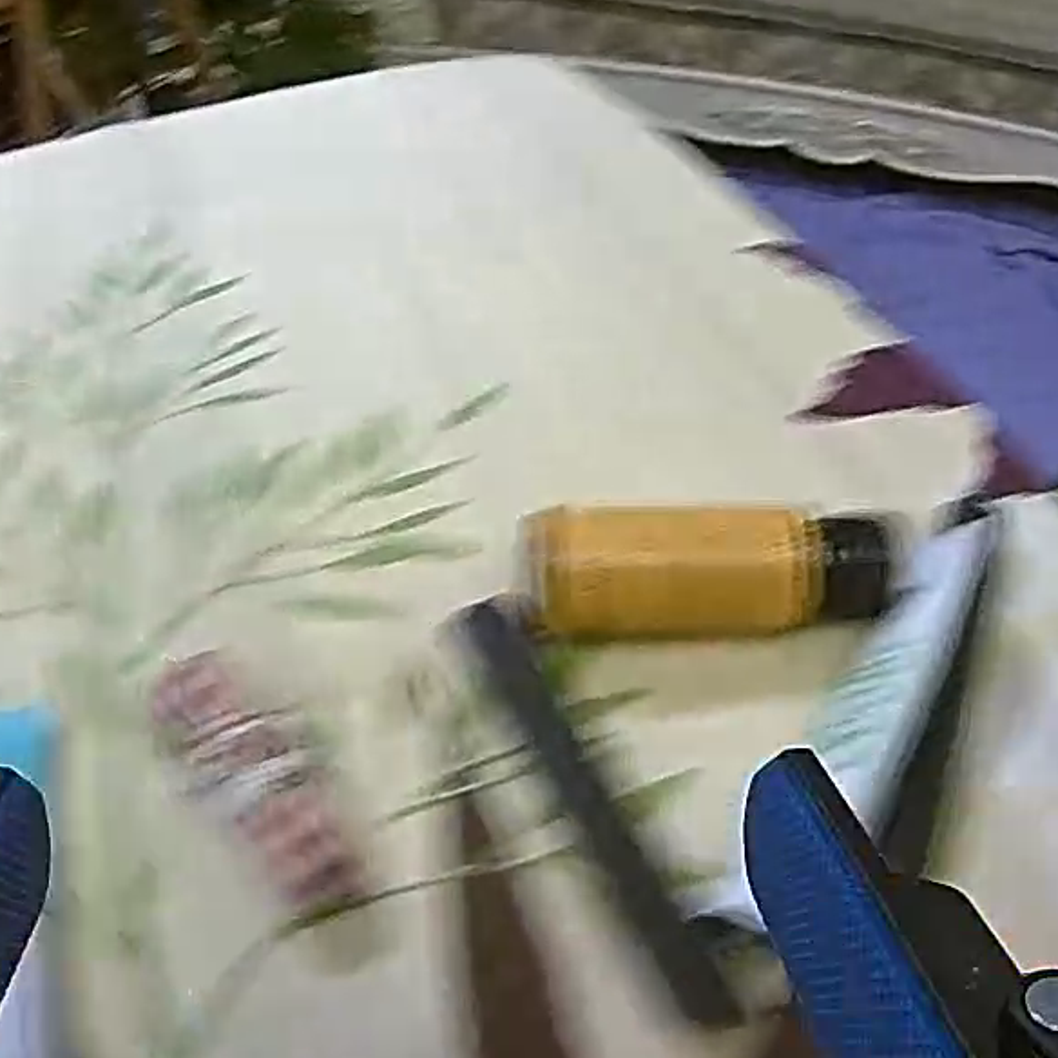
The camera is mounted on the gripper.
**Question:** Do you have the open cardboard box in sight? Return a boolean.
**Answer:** False

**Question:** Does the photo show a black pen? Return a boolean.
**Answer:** True

